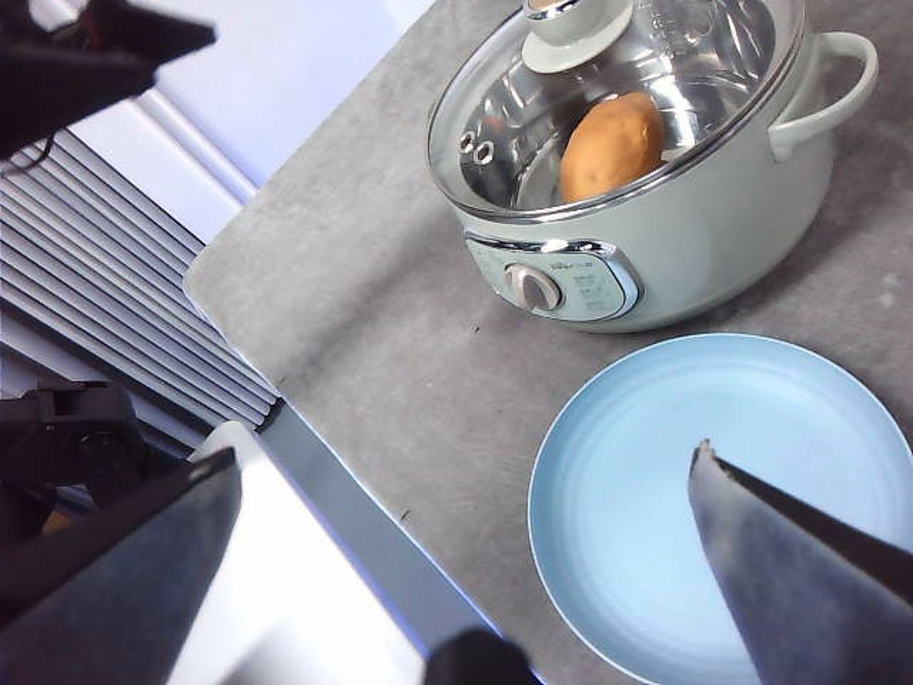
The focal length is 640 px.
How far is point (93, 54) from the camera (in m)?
0.310
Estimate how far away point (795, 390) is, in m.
0.364
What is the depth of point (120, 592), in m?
0.091
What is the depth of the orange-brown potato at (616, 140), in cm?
40.9
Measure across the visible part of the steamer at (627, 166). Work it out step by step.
Real size ≈ 24.7 cm
Edges: (428, 166), (832, 166)
Apparent size = 832 - 428 = 404 px
